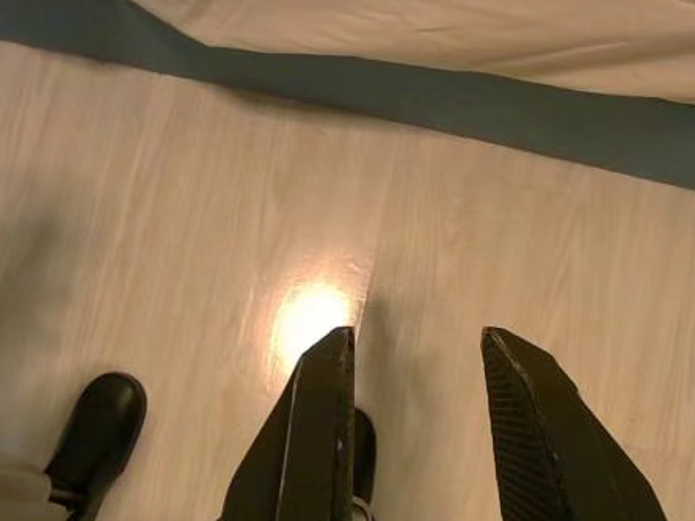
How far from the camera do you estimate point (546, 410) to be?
0.082m

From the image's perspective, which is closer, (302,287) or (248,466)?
(248,466)

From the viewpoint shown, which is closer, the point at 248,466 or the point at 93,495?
the point at 248,466

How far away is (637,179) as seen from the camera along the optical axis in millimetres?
702

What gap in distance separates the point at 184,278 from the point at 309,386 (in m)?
0.600

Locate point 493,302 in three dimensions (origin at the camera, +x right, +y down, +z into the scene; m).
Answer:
(0.154, 0.045, 0.672)

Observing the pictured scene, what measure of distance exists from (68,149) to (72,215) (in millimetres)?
71

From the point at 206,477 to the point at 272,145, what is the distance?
0.347 m

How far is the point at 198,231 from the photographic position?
67.2 cm

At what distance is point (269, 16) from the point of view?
46.9cm

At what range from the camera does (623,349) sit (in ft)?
2.207

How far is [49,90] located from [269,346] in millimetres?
357

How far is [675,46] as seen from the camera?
419 millimetres

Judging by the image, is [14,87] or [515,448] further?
[14,87]

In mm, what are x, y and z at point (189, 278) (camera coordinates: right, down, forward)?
(-163, 20, 666)

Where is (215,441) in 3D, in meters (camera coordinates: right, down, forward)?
(-0.132, 0.183, 0.647)

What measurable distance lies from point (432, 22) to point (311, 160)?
27.6 cm

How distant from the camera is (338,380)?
8.9 centimetres

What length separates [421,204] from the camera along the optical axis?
68.5 centimetres

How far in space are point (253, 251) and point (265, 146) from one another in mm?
112

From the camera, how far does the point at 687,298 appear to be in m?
0.690
